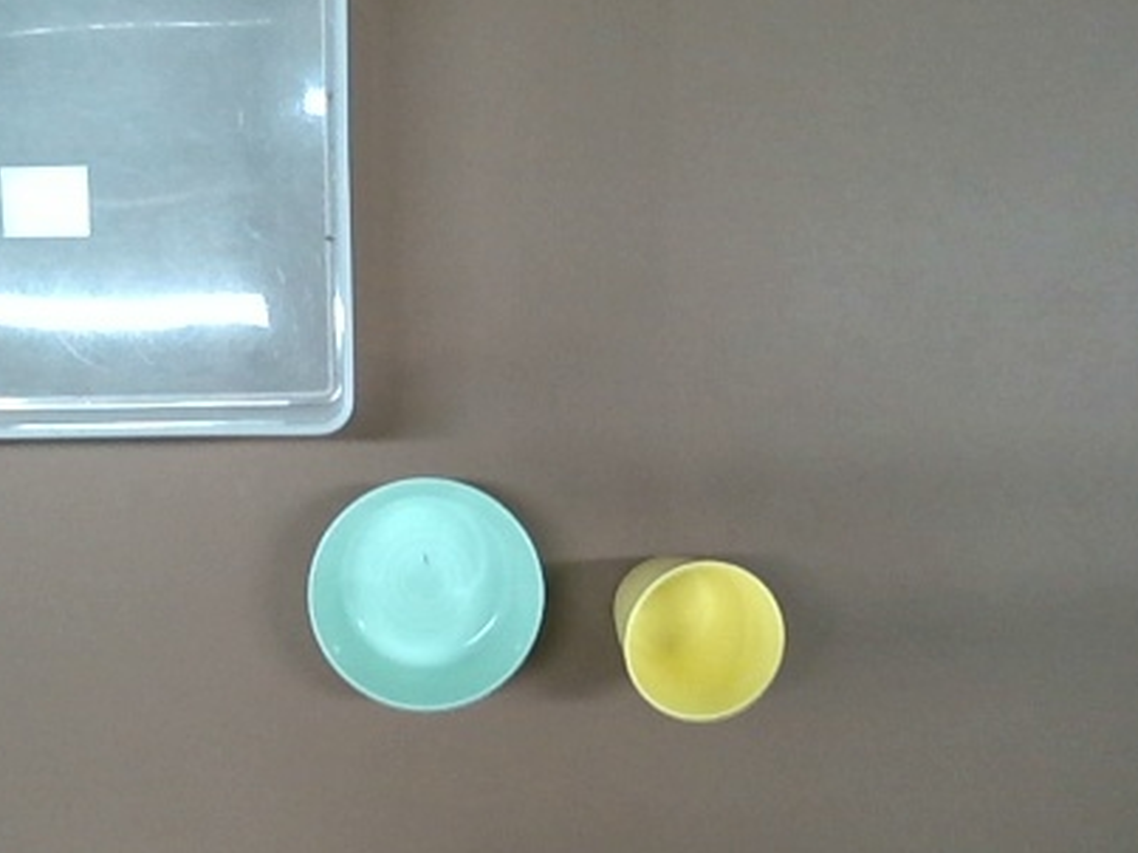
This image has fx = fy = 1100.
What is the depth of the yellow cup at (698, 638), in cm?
54.0
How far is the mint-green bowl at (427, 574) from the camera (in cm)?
58.8
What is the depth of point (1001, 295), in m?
0.58
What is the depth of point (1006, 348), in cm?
58.6
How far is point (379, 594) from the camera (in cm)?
60.1
